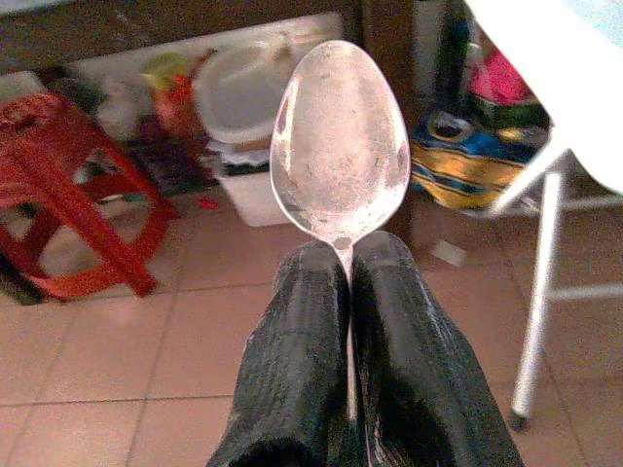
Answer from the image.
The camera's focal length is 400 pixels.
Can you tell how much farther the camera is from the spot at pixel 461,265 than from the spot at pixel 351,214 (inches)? 32.9 inches
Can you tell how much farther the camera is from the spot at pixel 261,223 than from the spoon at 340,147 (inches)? 40.1 inches
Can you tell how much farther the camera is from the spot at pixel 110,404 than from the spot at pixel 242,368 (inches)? 32.8 inches
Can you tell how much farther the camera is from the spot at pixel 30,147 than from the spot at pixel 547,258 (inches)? 6.2 inches
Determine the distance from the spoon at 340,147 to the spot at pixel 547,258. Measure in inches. 26.4 inches
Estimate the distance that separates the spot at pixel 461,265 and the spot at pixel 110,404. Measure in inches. 34.7 inches
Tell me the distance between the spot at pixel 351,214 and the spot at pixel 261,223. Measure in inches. 40.8 inches
